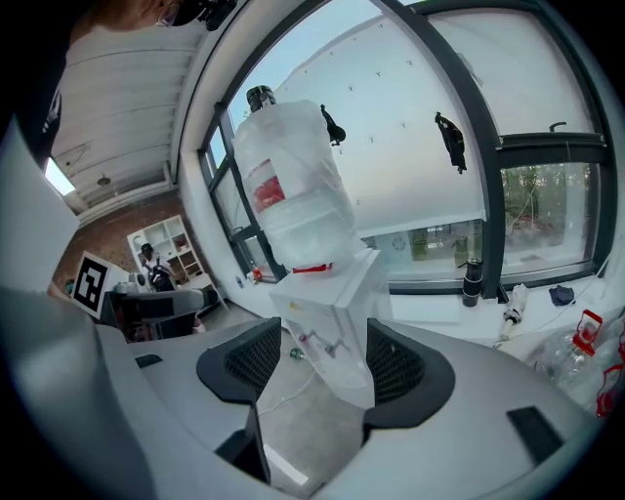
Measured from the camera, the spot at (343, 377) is 46.6cm away.
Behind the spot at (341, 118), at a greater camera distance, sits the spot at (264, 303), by 75.6cm.
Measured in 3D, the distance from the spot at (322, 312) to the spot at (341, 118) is 92.9cm.
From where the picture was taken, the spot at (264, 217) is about 35.2cm away.
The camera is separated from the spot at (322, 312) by 31.8cm.
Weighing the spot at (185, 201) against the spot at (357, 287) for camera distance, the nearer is the spot at (357, 287).
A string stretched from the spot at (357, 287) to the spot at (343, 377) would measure 44.0cm.
